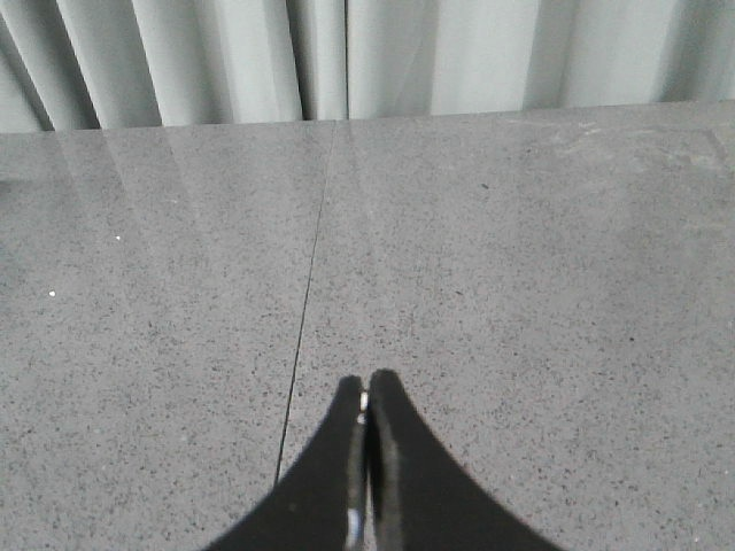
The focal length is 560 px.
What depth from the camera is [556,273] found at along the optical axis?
0.461m

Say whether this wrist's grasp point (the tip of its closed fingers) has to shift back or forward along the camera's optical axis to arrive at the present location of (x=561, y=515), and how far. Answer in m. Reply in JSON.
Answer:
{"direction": "forward", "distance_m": 0.185}

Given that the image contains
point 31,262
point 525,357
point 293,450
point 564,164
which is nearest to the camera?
point 293,450

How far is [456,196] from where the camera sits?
1.857ft

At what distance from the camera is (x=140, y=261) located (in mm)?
508

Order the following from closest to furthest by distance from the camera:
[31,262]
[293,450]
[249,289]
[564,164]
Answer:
[293,450] < [249,289] < [31,262] < [564,164]

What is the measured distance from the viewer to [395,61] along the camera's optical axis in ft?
2.344

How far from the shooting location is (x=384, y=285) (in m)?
0.462

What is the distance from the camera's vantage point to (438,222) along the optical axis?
1.745 ft

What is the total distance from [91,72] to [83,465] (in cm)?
56.0

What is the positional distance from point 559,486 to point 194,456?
0.697ft

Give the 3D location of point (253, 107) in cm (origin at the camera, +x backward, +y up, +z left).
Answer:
(-74.5, 20.4, 14.5)

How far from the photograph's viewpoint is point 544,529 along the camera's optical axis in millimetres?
296

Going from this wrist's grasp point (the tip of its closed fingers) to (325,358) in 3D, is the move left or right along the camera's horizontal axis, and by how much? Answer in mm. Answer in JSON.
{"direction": "left", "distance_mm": 30}

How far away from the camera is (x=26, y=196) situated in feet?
2.023

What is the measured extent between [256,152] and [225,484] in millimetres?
435

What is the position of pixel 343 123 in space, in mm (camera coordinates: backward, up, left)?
(-727, 178, 25)

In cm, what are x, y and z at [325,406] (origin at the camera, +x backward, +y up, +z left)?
(-36.7, -9.4, 2.5)

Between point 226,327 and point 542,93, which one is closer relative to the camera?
point 226,327

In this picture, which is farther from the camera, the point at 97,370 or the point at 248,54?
the point at 248,54

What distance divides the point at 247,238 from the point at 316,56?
29.4cm

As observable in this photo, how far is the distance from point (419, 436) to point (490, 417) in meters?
0.284

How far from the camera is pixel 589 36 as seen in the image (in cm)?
69.4

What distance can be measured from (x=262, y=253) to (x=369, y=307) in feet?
0.405

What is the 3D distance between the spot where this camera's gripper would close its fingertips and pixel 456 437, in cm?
24.4

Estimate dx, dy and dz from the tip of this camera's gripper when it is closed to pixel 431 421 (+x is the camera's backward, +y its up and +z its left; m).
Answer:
(-0.237, -0.068, -0.039)

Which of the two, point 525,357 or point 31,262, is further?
point 31,262
